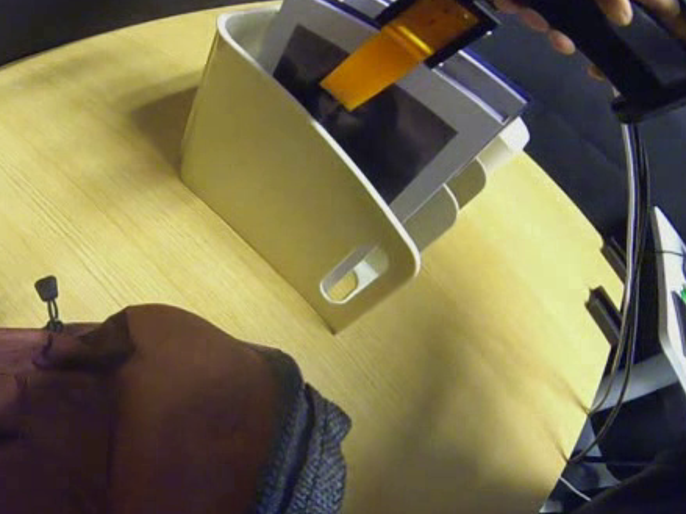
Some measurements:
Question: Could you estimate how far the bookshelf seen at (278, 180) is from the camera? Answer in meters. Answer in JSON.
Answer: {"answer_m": 0.374}

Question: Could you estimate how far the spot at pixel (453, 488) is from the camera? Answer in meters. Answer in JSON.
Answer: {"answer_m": 0.444}

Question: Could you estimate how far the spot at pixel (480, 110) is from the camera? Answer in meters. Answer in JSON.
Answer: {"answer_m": 0.294}

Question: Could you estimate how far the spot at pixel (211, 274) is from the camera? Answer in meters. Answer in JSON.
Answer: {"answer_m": 0.410}

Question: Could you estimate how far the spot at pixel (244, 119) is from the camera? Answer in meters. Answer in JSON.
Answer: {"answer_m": 0.353}

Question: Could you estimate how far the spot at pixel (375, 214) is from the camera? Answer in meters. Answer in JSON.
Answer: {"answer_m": 0.339}

